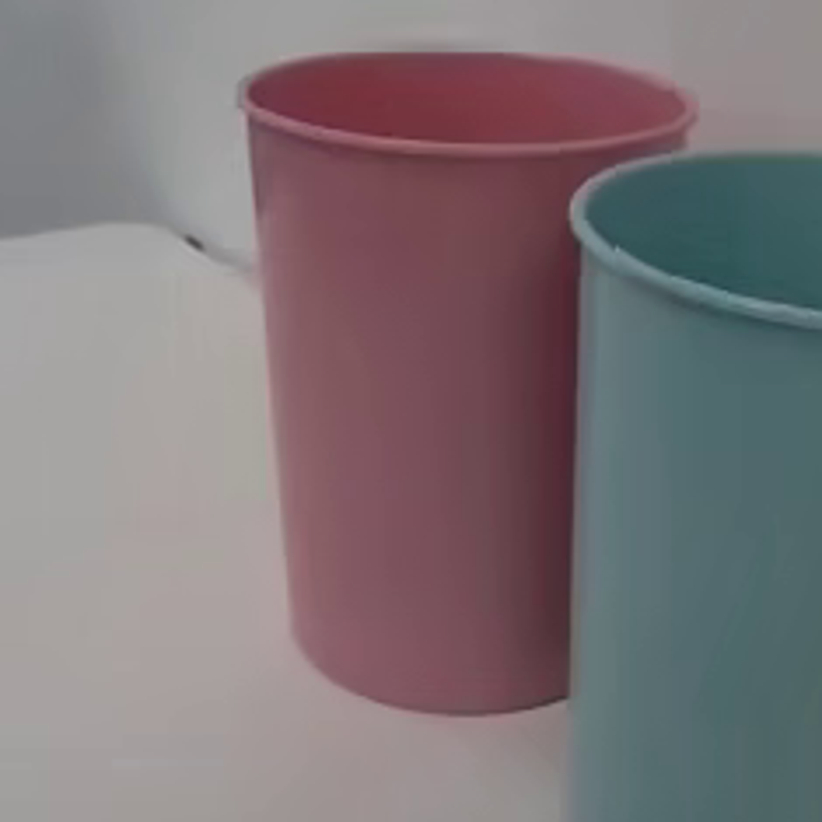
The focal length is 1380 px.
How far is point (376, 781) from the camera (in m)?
0.503
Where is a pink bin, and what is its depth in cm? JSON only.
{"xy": [414, 257], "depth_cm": 44.5}
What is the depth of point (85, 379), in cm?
80.6
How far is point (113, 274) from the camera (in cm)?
96.3
